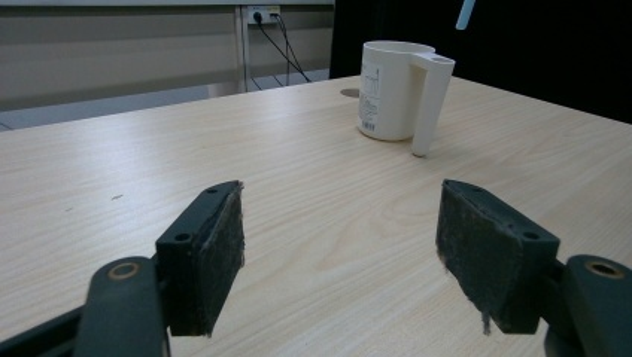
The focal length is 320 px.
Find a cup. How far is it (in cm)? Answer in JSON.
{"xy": [407, 72], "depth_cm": 32.0}
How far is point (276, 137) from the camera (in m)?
0.368
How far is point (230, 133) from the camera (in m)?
0.373
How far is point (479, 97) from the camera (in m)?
0.533
